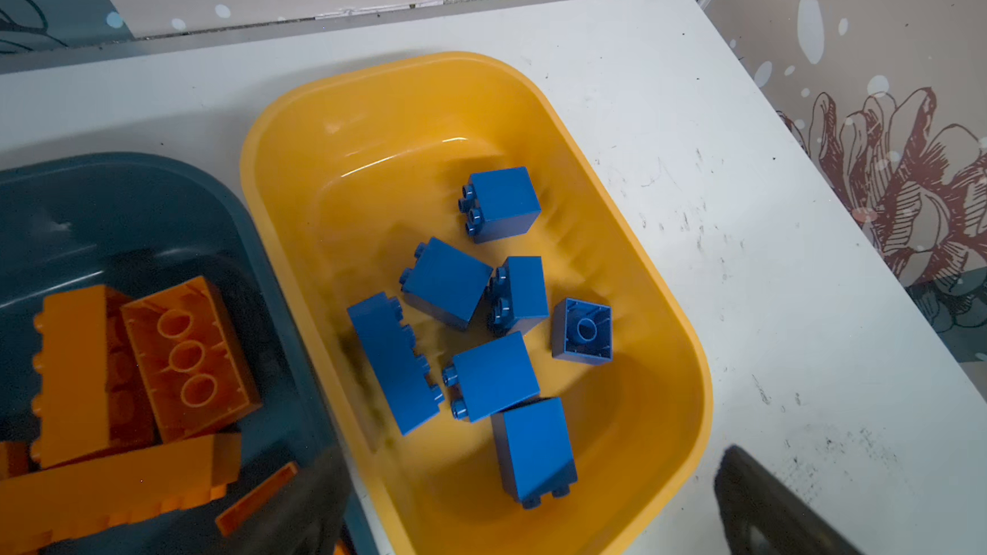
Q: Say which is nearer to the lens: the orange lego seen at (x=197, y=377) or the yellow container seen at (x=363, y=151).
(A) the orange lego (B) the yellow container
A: (A) the orange lego
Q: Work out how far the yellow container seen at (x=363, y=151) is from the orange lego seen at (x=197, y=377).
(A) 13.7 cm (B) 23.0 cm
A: (A) 13.7 cm
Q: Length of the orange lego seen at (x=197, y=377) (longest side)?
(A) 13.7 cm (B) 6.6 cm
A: (B) 6.6 cm
